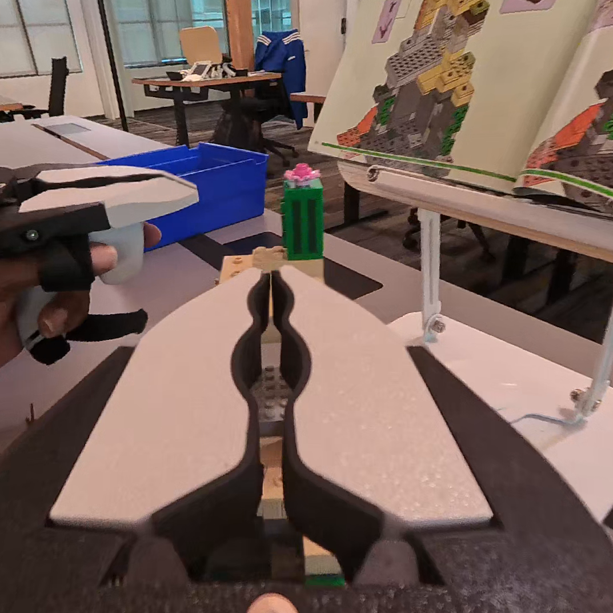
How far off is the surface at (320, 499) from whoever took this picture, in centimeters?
7.0
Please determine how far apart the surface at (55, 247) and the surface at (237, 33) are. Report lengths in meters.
4.878
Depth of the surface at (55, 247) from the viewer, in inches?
8.8
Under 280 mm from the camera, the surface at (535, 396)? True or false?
False
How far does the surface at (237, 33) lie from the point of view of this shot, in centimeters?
432.8
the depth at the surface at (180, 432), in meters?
0.075
